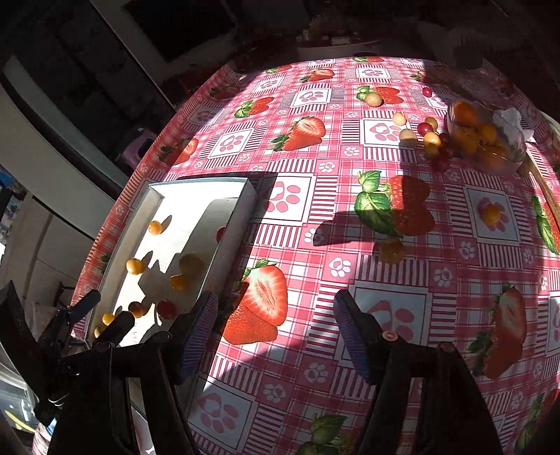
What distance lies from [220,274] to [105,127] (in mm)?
1748

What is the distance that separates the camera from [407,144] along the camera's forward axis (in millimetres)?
207

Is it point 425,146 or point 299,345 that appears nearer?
point 299,345

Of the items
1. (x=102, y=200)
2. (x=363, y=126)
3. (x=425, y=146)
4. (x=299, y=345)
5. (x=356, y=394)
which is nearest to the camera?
(x=356, y=394)

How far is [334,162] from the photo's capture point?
0.241 meters

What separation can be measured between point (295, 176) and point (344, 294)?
179 millimetres

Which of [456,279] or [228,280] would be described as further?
[228,280]

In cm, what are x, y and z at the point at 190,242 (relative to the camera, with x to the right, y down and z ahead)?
(-10.4, 0.5, 25.5)

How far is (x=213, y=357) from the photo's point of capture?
0.594 ft

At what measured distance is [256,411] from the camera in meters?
0.144

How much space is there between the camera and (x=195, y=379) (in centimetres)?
17.5

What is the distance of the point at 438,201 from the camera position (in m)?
0.172

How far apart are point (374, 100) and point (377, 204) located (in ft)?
0.630

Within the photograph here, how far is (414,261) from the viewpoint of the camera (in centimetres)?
15.9

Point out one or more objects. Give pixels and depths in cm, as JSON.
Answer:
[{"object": "loose yellow fruit", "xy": [391, 250], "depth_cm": 17.0}, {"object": "table", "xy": [350, 217], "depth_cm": 20.1}]

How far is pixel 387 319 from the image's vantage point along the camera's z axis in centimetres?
14.8

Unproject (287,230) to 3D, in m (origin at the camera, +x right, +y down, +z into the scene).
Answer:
(0.014, -0.008, 0.219)

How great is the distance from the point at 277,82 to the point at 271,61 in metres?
2.749
